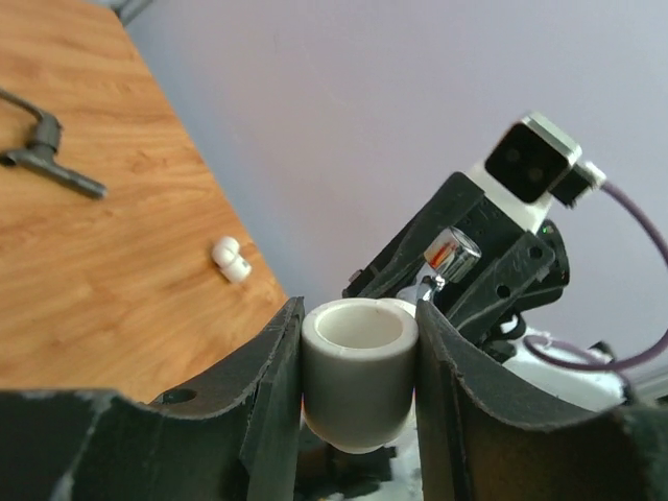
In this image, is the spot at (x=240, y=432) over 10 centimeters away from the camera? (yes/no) No.
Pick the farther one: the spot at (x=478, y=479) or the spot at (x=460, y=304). The spot at (x=460, y=304).
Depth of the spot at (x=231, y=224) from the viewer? 77.2 centimeters.
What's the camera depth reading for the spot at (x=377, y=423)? 12.2 centimeters.
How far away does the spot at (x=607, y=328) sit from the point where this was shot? 74.4 centimeters.
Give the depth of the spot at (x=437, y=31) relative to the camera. 70.5 centimeters.
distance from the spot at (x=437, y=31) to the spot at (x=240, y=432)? 76.1 centimeters.
